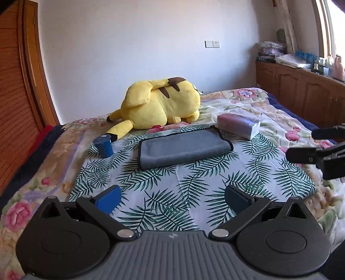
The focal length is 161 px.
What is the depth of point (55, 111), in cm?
147.4
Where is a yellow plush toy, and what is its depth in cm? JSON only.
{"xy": [159, 103], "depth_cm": 71.0}
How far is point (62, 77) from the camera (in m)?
1.356
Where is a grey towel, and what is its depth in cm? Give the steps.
Pixel: (183, 147)
Endpoints: (137, 156), (227, 139)
Size in the image = √((227 − 137)² + (156 − 139)²) = 92 px
Actual size ≈ 29.9 cm
Distance from the camera = focal length × actual size / size in the image = 161 × 29.9 / 92 = 52.3 cm
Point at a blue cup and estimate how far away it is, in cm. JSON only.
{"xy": [104, 145], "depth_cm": 51.3}
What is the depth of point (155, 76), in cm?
158.4
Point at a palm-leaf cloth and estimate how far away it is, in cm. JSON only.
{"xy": [190, 189], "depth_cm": 37.9}
